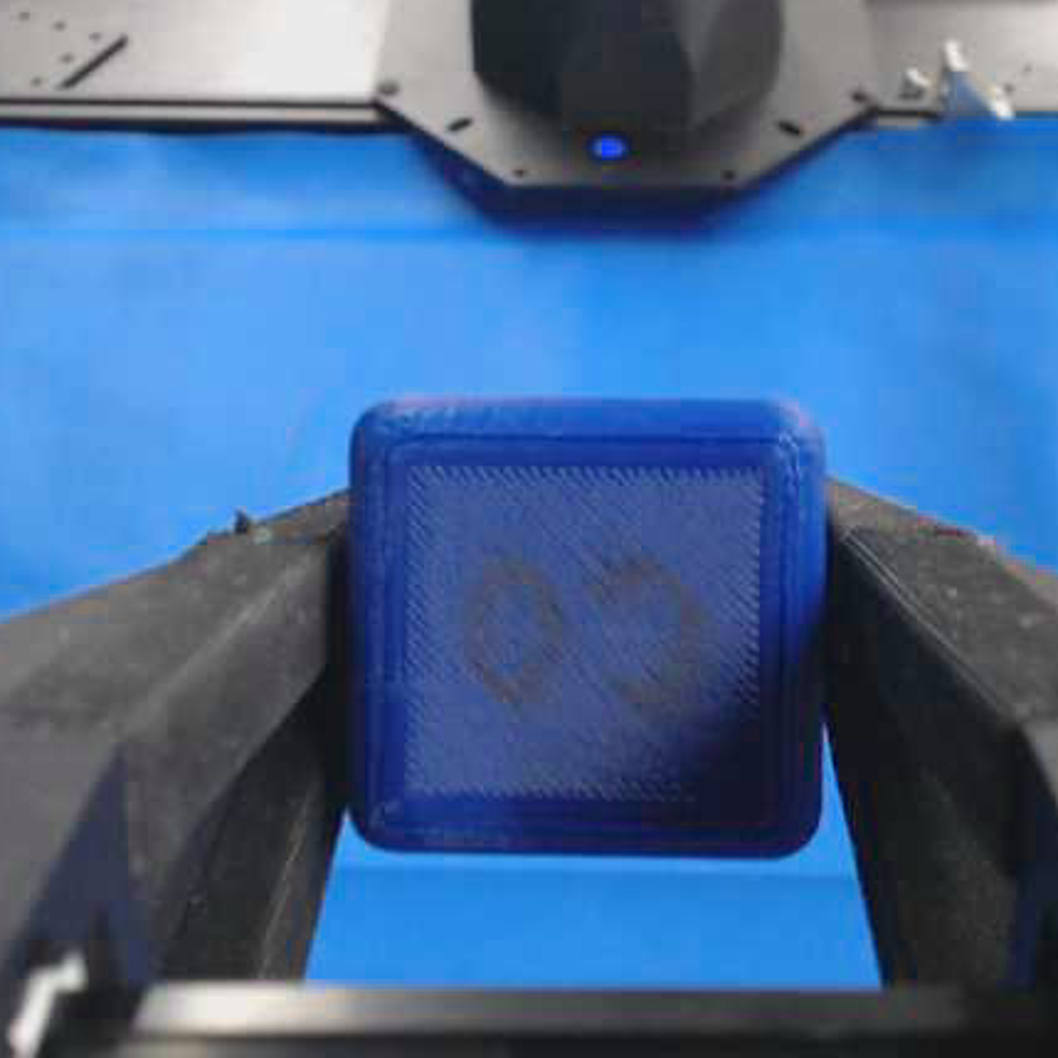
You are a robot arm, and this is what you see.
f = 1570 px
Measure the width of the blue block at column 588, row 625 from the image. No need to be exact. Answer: 41 mm
